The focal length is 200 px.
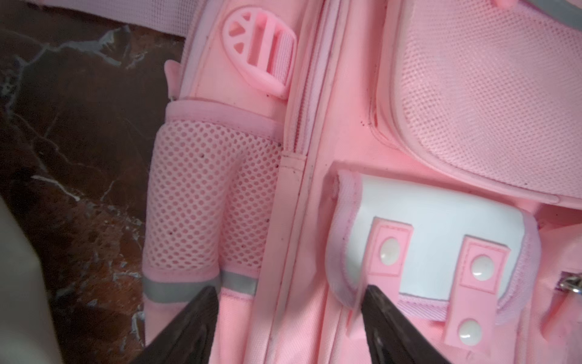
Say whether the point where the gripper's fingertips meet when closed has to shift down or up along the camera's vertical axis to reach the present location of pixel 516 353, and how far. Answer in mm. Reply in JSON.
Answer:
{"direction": "down", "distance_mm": 42}

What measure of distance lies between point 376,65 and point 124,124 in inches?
5.69

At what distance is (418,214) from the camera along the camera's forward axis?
99 mm

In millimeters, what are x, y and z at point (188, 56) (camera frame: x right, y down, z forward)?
(-43, -50, 87)

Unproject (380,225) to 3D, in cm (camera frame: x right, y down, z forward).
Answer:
(4.2, 1.9, 9.4)

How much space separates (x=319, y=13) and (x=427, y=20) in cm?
4.9

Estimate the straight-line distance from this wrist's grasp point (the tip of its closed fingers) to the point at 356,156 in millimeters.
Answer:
69

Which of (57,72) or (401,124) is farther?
(57,72)

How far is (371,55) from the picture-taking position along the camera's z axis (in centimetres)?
9.5

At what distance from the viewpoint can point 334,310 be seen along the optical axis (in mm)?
98

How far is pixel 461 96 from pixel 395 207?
0.195 feet

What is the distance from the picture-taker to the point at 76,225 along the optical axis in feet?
0.405

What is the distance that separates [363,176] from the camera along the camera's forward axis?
0.095 meters

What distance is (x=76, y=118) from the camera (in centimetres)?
11.9

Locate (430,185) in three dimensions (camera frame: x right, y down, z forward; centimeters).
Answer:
(7.2, 0.2, 10.4)

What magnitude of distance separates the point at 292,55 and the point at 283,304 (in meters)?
0.106

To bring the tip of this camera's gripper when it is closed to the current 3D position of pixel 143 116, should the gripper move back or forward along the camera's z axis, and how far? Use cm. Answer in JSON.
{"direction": "forward", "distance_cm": 2.9}

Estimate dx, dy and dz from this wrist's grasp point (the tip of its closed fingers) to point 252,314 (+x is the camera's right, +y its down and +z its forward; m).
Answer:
(-0.018, 0.008, 0.000)

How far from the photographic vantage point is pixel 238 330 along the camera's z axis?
0.322 ft

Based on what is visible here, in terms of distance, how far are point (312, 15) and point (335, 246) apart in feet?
0.317

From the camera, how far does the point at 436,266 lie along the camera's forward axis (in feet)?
0.336

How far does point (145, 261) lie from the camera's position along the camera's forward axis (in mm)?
85

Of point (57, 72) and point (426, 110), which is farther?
point (57, 72)

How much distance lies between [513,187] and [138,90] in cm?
21.4

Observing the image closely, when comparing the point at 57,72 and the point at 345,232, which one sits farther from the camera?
the point at 57,72
